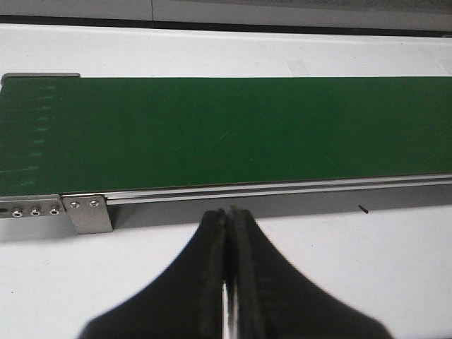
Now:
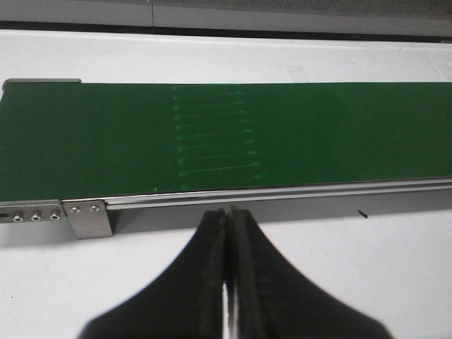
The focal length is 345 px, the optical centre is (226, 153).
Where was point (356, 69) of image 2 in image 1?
[357, 64]
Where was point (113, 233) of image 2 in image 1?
[113, 228]
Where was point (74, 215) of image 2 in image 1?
[74, 210]
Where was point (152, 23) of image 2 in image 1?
[152, 17]
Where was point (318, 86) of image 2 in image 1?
[319, 81]
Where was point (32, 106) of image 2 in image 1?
[31, 100]
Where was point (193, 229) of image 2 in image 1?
[194, 227]
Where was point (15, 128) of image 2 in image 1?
[14, 122]
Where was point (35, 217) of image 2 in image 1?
[35, 212]
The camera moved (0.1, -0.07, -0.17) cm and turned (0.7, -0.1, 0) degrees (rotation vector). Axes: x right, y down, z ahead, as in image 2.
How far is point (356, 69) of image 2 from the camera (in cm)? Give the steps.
In image 1: (357, 64)
Lens distortion: small
Without the rotation = (357, 64) rotated by (-0.7, 0.1, 0) degrees = (357, 68)
Parallax in x = 357 - 356 = 1 px, too small to triangulate
Depth by eye ≈ 58.0 cm
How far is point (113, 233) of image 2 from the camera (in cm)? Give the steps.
In image 1: (113, 228)
Lens distortion: small
Without the rotation = (113, 228) rotated by (-0.7, 0.1, 0) degrees = (113, 232)
Parallax in y = 232 - 233 = -1 px, too small to triangulate
Depth by eye ≈ 35.2 cm
